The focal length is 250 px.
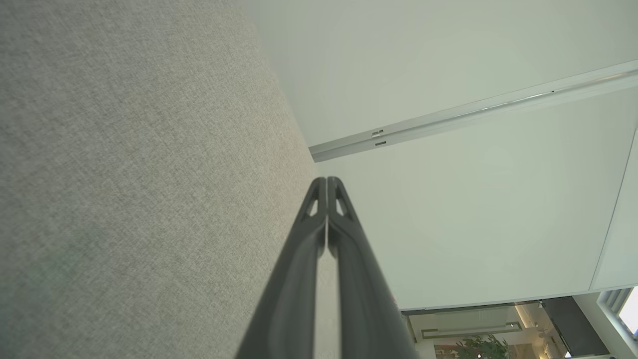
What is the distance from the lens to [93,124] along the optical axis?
12.4 centimetres

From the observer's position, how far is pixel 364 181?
799mm

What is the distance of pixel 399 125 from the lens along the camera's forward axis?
66.6 cm

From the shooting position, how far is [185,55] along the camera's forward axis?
0.644ft

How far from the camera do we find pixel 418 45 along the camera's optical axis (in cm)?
54.8

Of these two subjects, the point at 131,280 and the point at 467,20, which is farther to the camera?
the point at 467,20

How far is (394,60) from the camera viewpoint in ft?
1.879

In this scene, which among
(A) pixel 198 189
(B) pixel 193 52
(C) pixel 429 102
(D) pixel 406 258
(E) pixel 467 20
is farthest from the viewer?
(D) pixel 406 258

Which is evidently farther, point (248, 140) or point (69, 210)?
point (248, 140)

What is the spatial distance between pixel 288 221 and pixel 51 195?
0.220m

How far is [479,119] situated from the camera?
24.71 inches

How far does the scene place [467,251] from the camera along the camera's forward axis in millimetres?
890

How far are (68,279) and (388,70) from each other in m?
0.635

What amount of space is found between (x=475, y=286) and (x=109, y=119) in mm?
1252

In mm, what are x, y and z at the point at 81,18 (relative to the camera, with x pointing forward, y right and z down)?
(127, -133, -87)

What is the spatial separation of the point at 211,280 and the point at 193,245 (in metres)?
0.031

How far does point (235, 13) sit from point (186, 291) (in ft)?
0.995

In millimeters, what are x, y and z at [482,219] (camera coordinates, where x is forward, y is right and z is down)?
(801, 546, 152)

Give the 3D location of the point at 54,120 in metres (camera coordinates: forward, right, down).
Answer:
(0.108, -0.126, -0.025)

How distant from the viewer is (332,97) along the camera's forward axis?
2.135 ft

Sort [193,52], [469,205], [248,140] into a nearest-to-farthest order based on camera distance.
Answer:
[193,52], [248,140], [469,205]

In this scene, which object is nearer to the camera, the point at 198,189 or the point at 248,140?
the point at 198,189

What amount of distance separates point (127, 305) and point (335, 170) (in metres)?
0.695
